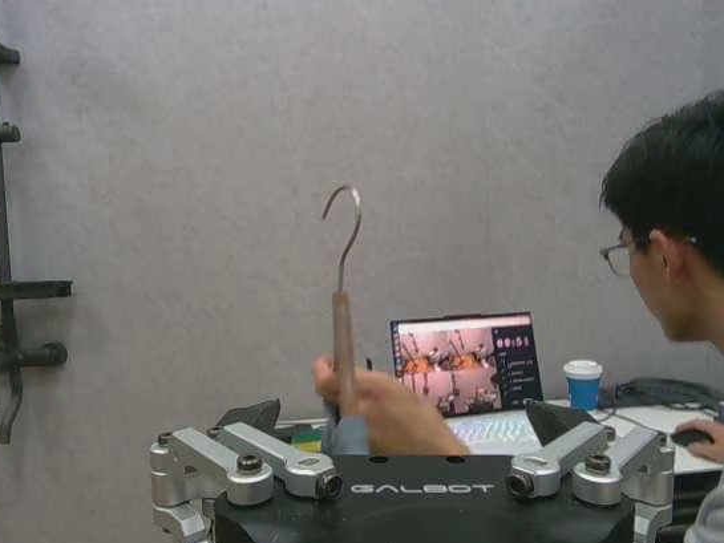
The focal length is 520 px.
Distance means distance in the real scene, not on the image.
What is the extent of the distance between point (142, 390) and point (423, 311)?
0.75 m

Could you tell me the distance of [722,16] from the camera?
137.2 centimetres

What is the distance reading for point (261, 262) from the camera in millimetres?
1357

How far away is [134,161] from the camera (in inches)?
52.42

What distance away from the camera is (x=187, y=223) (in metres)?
1.34

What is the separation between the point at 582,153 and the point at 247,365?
1.07 metres

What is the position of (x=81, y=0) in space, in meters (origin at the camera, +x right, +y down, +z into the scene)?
(-0.689, -0.666, 1.320)

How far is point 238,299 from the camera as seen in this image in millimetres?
1353

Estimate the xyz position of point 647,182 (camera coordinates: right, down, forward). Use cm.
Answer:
(31.3, -9.7, 56.0)

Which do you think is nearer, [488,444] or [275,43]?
[488,444]

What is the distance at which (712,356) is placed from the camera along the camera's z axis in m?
1.40

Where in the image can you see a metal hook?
(358, 205)

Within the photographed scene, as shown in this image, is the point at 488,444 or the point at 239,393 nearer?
the point at 488,444

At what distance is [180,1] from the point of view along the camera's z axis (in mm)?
1336

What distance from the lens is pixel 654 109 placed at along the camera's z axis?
1.43 meters

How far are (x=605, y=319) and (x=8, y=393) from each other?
1.57 m

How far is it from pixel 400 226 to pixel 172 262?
594mm
